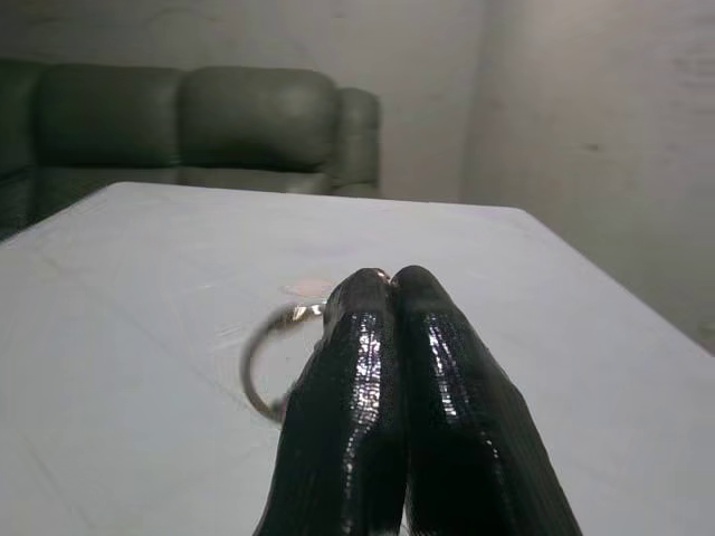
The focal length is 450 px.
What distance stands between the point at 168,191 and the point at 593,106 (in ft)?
2.787

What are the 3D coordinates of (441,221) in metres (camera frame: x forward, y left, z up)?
(0.825, -0.157, 0.076)

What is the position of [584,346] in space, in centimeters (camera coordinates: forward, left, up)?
(41.5, -21.1, -7.7)

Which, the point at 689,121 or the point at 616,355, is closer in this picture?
the point at 616,355

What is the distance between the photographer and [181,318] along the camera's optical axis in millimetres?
411

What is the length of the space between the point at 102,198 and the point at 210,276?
48.6 centimetres

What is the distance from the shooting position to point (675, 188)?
77.4 cm

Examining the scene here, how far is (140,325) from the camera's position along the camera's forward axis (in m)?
0.398

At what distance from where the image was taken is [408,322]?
0.246 ft

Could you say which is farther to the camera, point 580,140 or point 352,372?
point 580,140

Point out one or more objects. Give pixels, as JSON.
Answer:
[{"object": "metal key ring", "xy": [268, 363]}]

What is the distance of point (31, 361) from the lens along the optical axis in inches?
13.51

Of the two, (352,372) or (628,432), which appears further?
(628,432)

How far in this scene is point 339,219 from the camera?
2.686 ft

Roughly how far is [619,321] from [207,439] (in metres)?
0.412

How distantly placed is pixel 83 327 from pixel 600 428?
41.5 centimetres

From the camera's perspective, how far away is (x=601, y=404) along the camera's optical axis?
0.339 meters

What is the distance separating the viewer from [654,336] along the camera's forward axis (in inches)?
17.40
